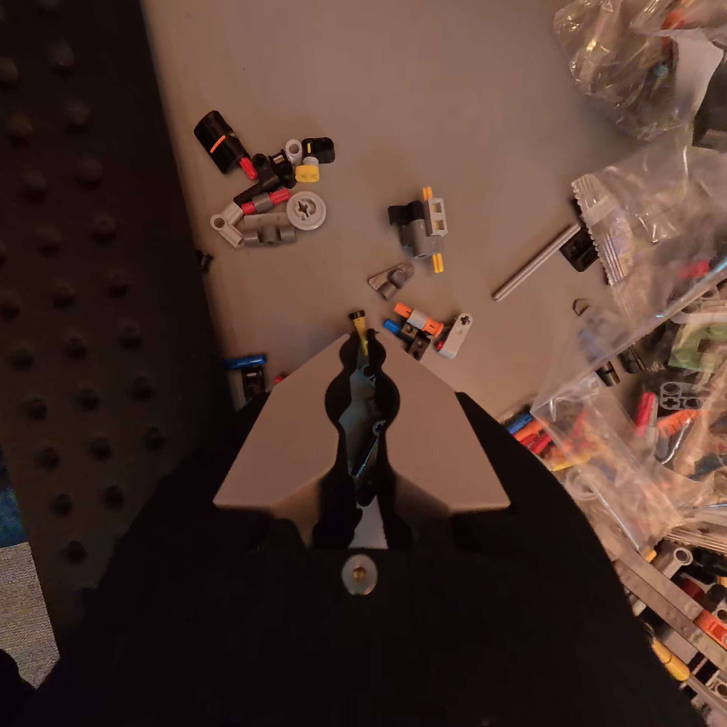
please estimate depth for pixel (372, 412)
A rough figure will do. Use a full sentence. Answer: From the viewpoint of this photo, pixel (372, 412) is 0.16 m away.
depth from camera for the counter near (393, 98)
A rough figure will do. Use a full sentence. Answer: The counter near (393, 98) lies at roughly 0.15 m from the camera.
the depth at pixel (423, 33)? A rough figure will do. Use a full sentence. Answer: From the look of it, pixel (423, 33) is 0.15 m from the camera.
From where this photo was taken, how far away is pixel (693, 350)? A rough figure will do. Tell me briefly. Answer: The camera's distance to pixel (693, 350) comes out to 0.14 m.
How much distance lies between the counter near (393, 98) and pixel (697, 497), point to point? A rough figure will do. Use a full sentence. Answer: As the crow flies, the counter near (393, 98) to pixel (697, 497) is 0.25 m.
